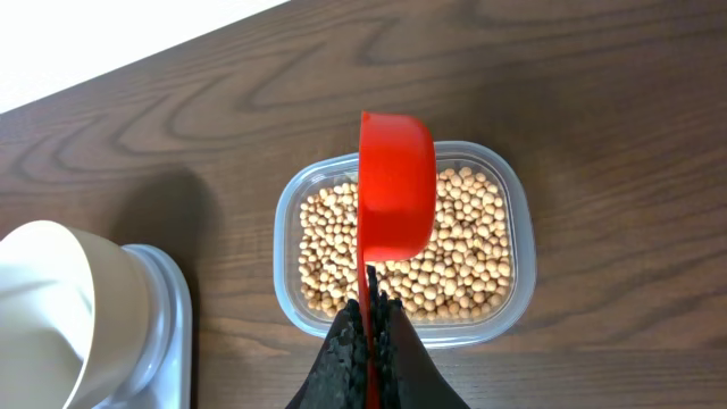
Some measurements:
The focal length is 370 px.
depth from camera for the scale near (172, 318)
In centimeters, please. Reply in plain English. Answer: Along the camera's viewing axis, the scale near (172, 318) is 33.1 cm out.
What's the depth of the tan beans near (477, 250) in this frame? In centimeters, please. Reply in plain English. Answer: From the lens, the tan beans near (477, 250) is about 22.0 cm away.
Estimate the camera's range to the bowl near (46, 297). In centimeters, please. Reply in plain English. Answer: Relative to the camera, the bowl near (46, 297) sits at a depth of 35.0 cm.
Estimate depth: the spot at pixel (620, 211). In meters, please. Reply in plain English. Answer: From where the picture was taken, the spot at pixel (620, 211) is about 0.243 m away.
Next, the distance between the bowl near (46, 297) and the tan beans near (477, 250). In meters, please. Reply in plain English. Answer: The bowl near (46, 297) and the tan beans near (477, 250) sit about 0.398 m from each other.
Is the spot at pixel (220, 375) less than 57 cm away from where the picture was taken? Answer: Yes.
